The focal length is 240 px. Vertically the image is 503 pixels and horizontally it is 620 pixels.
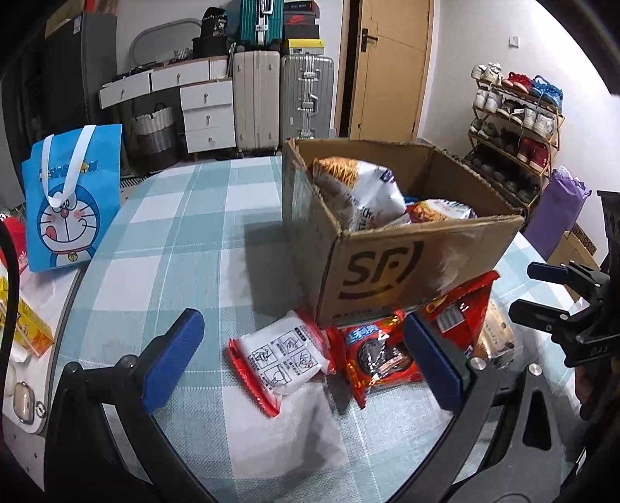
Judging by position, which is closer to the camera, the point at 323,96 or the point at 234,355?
the point at 234,355

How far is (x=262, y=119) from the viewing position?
2006 millimetres

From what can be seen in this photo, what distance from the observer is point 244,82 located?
67.55 inches

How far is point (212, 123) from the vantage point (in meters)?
1.920

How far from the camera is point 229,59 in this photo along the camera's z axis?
155.8 centimetres

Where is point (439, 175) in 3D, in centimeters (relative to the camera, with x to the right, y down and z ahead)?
(23.4, -11.7, 35.2)

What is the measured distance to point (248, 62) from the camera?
1.579m

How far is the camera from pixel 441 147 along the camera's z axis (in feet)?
8.663

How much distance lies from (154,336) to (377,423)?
10.46 inches

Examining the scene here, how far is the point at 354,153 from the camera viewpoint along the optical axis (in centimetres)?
33.6

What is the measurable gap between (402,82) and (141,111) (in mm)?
3120

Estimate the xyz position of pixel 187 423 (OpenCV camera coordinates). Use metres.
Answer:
(-0.113, 0.176, 0.164)

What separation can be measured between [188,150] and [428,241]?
2401mm

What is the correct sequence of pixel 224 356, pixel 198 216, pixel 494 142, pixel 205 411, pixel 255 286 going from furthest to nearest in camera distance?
pixel 494 142
pixel 198 216
pixel 255 286
pixel 224 356
pixel 205 411

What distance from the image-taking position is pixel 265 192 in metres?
0.479

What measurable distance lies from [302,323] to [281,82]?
220.9 centimetres

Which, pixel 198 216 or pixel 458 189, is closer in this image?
pixel 458 189

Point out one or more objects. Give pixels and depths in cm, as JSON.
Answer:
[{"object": "cardboard box", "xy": [391, 247], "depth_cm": 17.7}]
